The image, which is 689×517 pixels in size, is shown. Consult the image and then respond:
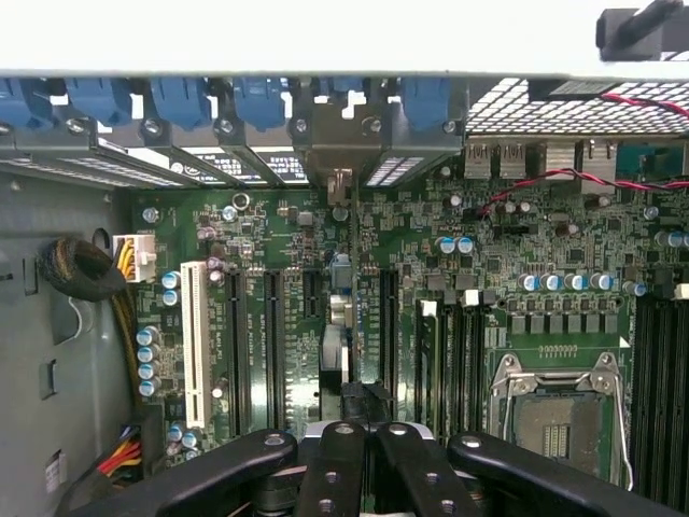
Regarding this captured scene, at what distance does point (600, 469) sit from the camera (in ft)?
0.78

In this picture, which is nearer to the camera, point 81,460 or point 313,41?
point 313,41

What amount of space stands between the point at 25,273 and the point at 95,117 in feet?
0.28

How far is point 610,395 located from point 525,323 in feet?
0.21

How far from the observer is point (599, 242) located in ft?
0.76

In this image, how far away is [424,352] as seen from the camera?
231 mm

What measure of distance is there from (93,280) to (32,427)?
0.06 m

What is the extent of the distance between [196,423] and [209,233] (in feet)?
0.33

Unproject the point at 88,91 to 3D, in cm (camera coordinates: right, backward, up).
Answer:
(-6.1, -10.0, 4.1)

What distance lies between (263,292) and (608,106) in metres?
0.17

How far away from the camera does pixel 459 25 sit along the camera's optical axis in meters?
0.07

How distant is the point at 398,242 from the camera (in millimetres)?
228

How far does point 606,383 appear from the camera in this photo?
23.6 cm

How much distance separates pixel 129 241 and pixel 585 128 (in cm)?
21.1

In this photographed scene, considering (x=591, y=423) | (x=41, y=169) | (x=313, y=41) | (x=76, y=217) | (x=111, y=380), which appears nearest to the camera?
(x=313, y=41)

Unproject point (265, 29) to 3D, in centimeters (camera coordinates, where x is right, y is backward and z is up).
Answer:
(-1.4, -7.4, 4.1)

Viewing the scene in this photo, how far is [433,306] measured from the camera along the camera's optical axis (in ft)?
0.69

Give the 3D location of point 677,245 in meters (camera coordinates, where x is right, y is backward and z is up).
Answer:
(0.185, -0.233, 0.010)

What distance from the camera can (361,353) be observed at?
0.23m

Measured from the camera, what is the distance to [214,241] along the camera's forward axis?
0.23 metres

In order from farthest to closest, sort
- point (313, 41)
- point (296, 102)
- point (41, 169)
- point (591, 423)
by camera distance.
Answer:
1. point (591, 423)
2. point (41, 169)
3. point (296, 102)
4. point (313, 41)

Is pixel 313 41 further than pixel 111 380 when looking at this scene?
No

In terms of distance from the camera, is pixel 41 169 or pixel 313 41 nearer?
pixel 313 41
